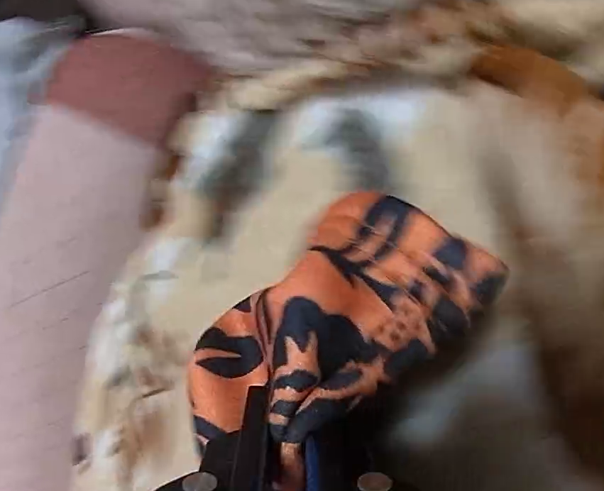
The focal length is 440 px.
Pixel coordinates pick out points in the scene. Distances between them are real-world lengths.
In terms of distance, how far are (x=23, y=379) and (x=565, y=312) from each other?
489mm

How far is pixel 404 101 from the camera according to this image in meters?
0.196

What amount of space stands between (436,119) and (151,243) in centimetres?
27.7

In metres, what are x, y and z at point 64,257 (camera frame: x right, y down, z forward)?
(-0.226, 0.008, 0.374)

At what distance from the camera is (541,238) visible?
0.115 m

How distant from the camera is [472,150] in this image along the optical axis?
15.3 centimetres

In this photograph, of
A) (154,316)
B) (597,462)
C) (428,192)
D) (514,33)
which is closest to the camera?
(597,462)

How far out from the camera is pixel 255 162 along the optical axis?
0.289 metres

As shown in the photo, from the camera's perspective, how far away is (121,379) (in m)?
0.369

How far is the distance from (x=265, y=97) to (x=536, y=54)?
205 mm

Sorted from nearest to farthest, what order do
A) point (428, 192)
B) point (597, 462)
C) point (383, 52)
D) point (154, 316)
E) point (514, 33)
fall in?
point (597, 462) < point (514, 33) < point (428, 192) < point (383, 52) < point (154, 316)

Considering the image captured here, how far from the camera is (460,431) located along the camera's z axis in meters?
0.119

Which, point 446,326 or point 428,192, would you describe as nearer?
point 446,326

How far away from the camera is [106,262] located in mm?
380

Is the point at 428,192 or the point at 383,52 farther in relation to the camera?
the point at 383,52

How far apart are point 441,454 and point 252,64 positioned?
26.3 cm

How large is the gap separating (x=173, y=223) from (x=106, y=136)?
0.109 meters

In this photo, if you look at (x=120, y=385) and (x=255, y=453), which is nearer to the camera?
(x=255, y=453)

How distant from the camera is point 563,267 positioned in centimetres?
10.7

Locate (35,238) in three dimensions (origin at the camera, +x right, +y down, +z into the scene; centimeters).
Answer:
(-26.3, -1.2, 37.5)

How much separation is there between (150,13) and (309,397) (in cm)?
38.4

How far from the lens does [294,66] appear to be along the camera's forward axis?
253mm

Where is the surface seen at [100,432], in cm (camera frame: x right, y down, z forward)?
(-19.9, 18.2, 37.0)
